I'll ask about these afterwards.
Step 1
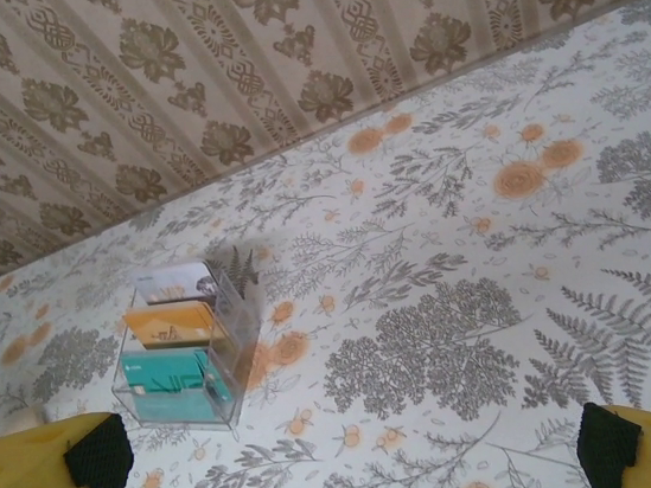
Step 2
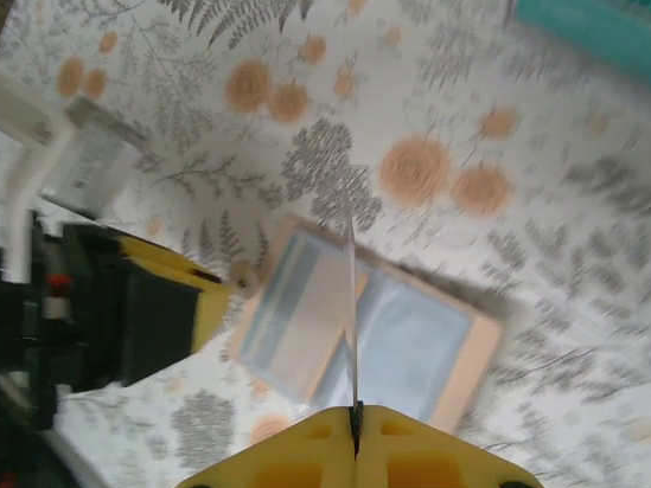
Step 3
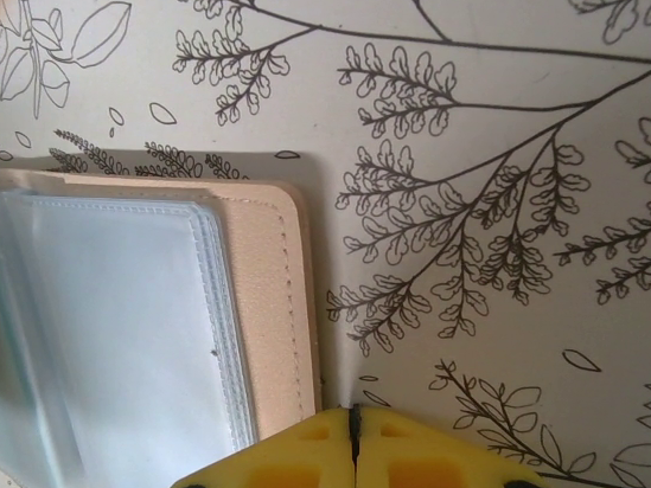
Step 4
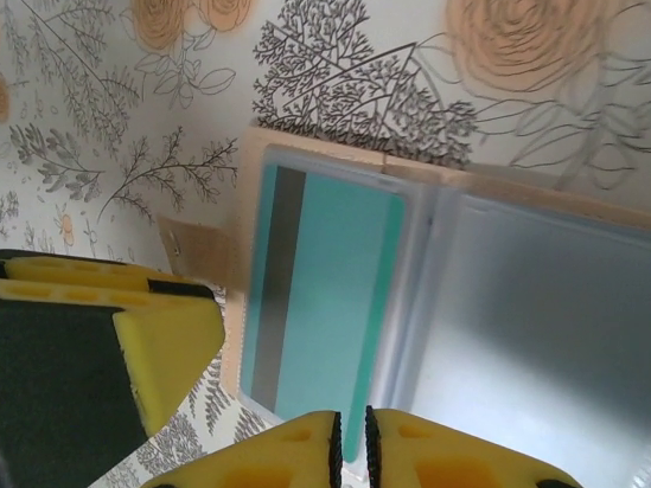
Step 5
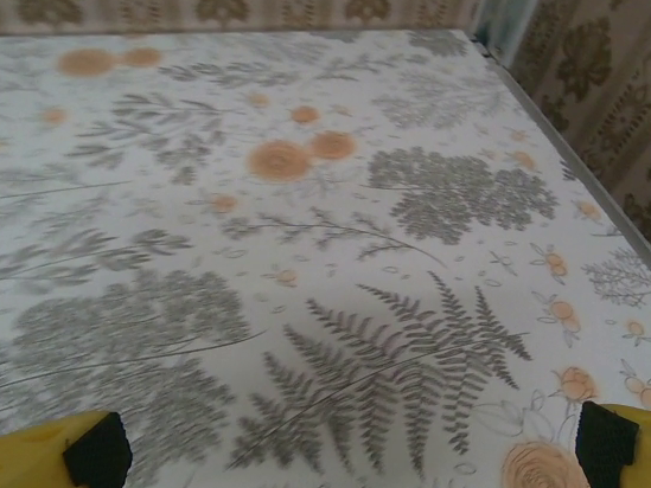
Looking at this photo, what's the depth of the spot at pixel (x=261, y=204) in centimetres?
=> ~28.7 centimetres.
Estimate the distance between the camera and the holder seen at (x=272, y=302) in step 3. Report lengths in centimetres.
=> ~8.7 centimetres.
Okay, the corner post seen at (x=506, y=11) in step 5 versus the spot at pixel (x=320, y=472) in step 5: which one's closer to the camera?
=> The spot at pixel (x=320, y=472) in step 5.
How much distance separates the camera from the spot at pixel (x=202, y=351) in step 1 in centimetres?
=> ~36.4 centimetres.
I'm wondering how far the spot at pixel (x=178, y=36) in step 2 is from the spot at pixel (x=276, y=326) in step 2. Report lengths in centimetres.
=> ~25.6 centimetres.
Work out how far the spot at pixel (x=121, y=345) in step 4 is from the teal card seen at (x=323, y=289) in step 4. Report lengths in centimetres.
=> ~5.9 centimetres.
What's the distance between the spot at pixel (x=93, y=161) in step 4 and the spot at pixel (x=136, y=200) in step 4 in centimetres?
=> ~4.2 centimetres.
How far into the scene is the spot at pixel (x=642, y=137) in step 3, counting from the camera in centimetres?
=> ~5.7 centimetres.
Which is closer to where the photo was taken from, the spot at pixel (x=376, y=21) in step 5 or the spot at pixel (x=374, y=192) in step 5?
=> The spot at pixel (x=374, y=192) in step 5.
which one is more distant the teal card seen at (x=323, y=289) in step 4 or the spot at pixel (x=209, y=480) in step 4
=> The teal card seen at (x=323, y=289) in step 4.
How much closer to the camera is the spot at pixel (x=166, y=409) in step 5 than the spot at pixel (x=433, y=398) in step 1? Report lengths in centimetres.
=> 10.9 centimetres.
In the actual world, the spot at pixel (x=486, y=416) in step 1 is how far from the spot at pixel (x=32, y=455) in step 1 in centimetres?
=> ~27.5 centimetres.
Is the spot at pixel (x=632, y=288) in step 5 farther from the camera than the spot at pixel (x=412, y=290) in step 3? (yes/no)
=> Yes.
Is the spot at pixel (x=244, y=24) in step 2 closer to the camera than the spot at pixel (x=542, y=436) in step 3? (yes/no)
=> No.
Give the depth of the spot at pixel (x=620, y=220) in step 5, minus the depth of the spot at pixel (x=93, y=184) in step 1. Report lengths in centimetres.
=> -30.3 centimetres.
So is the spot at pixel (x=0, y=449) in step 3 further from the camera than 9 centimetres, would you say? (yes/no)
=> Yes.
